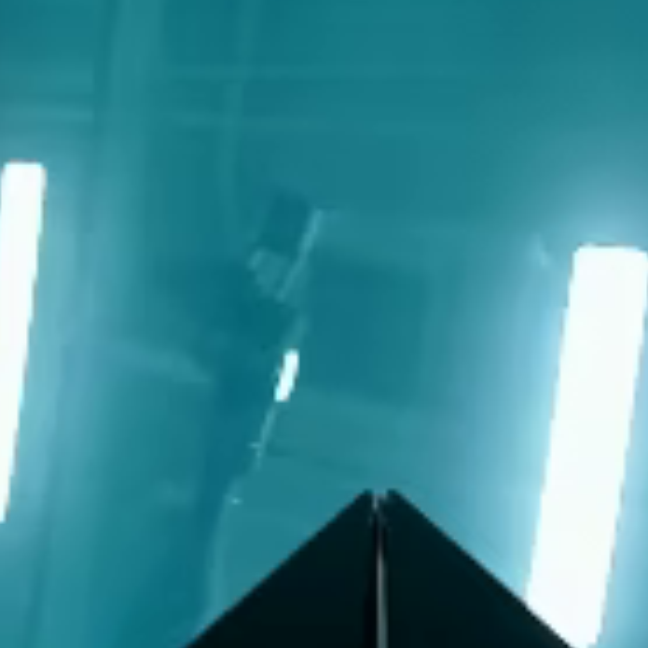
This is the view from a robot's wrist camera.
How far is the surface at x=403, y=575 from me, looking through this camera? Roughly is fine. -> I'd estimate 0.13 metres.
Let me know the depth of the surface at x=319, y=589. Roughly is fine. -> 0.13 metres.
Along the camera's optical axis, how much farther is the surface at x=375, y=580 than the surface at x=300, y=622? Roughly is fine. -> Around 0.02 metres deeper.
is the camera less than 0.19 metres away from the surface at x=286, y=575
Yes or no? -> Yes.
